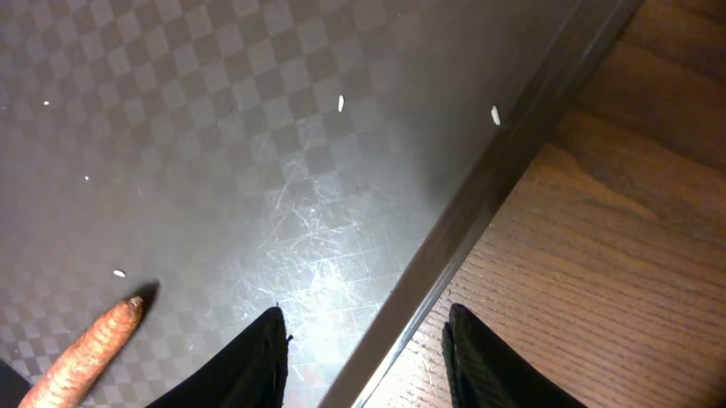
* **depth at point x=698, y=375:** 0.136 m
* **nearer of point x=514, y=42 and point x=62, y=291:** Point x=514, y=42
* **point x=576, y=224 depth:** 0.139 m
